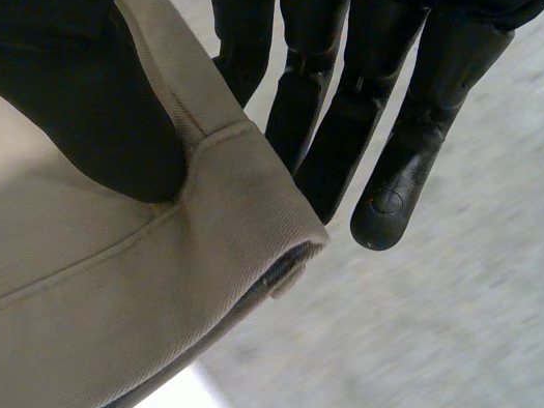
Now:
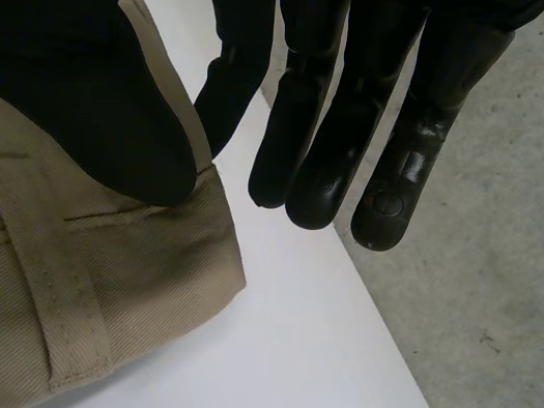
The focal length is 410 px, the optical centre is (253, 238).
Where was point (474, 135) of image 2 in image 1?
[307, 268]
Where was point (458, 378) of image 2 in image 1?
out of view
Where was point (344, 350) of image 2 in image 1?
out of view
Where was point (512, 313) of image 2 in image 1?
out of view
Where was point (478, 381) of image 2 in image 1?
out of view
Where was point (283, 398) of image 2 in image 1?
out of view
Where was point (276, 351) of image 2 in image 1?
out of view
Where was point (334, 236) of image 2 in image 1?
[200, 387]
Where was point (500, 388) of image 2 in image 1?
out of view
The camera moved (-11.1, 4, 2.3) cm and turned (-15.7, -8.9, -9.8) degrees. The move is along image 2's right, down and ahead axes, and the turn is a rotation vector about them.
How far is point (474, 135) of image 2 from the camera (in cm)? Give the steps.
In image 1: (307, 268)
Lens distortion: small
Without the rotation = (307, 268) rotated by (15.7, 8.9, 9.8) degrees = (379, 169)
Parallax in x = 379 - 474 = -95 px
Pixels from centre = 379 - 253 = 126 px
Depth = (focal length * move right - pixels from centre * move ahead) / parallax = (410 * (-11.1) - 126 * 2.3) / (-95) = (-4551 - 289.8) / (-95) = -4840.8 / (-95) = 51.0 cm
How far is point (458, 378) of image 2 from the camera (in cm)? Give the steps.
In image 1: out of view, so can't triangulate
Estimated depth ≈ 53.3 cm
